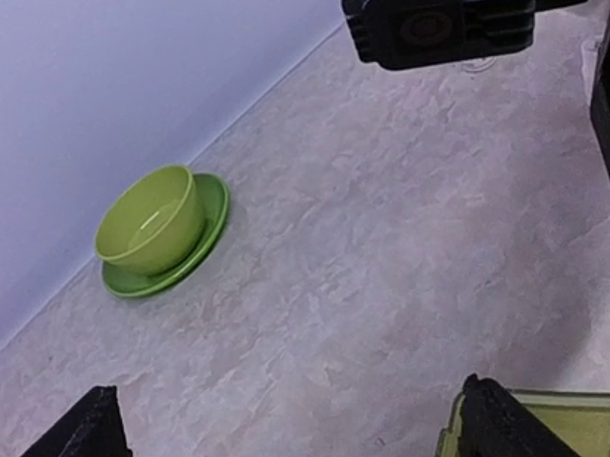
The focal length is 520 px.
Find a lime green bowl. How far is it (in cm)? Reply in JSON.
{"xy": [139, 248], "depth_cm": 40.1}
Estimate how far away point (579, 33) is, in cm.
40.0
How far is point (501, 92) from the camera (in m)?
0.401
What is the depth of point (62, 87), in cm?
53.4
